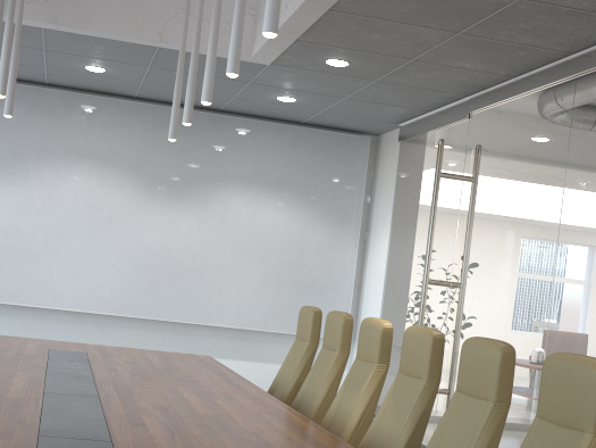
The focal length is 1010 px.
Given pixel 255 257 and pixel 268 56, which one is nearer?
pixel 268 56

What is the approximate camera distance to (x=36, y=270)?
11321 millimetres

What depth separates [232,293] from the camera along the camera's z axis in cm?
1183

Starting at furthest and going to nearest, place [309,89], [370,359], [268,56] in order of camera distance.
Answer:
[309,89] > [268,56] > [370,359]

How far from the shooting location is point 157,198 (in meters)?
11.7

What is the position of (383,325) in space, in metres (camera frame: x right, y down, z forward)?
(0.49, 0.59, 5.77)

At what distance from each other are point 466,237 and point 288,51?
7.74 ft

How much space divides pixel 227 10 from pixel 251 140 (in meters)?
3.18

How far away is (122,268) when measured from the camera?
455 inches

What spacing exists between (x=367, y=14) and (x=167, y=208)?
5.08 metres

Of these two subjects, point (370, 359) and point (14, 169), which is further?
point (14, 169)

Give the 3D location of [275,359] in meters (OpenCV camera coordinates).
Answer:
(-0.28, 1.65, 12.13)

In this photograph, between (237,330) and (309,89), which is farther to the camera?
(237,330)

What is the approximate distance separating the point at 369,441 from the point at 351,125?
23.2ft

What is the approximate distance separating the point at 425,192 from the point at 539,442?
272 inches

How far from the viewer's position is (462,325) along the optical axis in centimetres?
908

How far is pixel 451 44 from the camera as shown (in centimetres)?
778

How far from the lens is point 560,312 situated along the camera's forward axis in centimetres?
738

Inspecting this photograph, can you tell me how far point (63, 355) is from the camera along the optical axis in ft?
22.1

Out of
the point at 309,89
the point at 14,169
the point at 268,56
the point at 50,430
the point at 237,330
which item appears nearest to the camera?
the point at 50,430

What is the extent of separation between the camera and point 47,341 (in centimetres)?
770

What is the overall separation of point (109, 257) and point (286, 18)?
485cm

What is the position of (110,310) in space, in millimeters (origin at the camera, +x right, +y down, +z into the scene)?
(-2152, 998, 11492)
